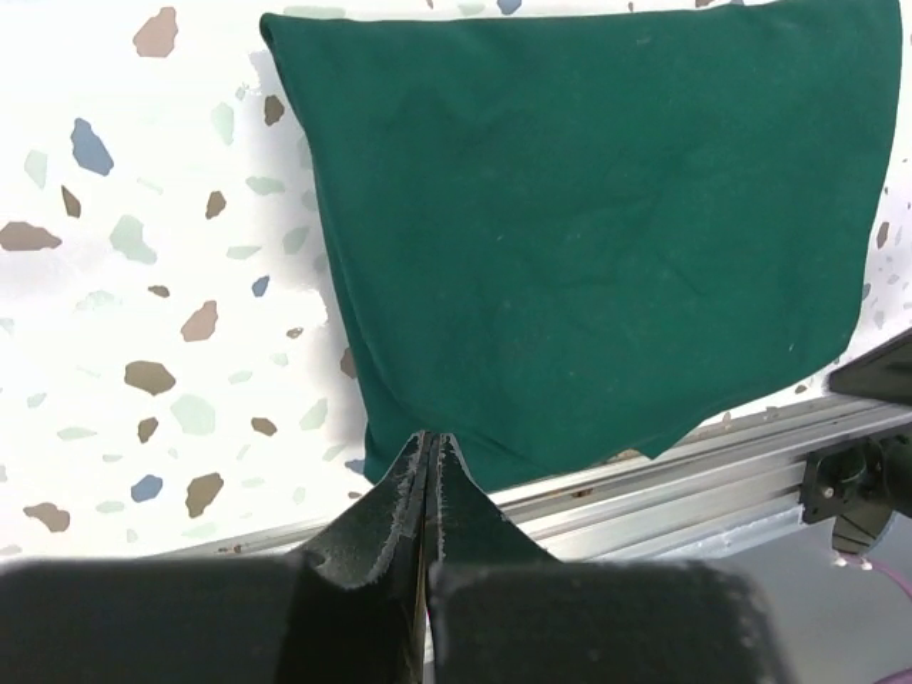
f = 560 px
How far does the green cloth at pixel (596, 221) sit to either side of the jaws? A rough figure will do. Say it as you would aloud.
Right by sixty-eight millimetres

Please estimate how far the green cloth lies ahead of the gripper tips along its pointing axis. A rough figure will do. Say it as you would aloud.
One hundred twenty-six millimetres

